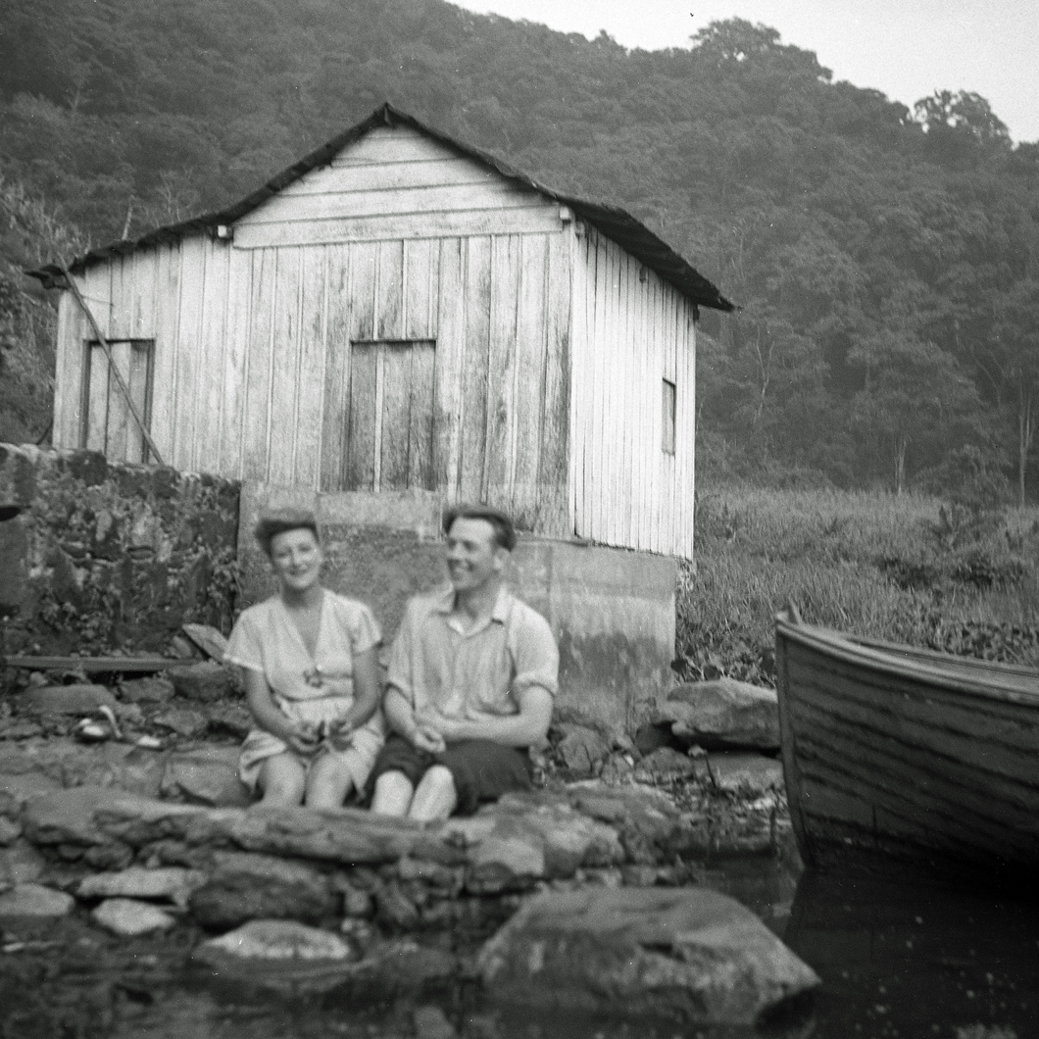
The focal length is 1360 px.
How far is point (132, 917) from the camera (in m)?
5.277
